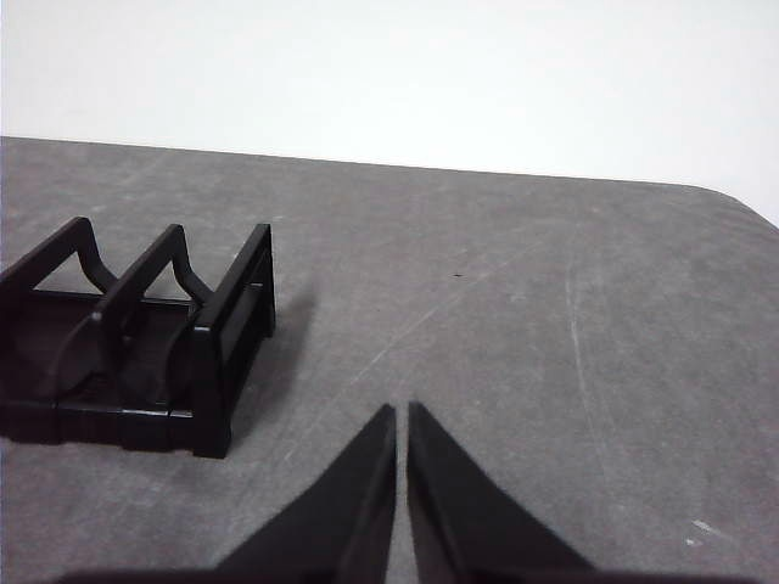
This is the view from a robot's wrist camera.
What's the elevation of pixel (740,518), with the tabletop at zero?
It's 0.0 inches up.
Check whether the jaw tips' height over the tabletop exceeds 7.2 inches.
no
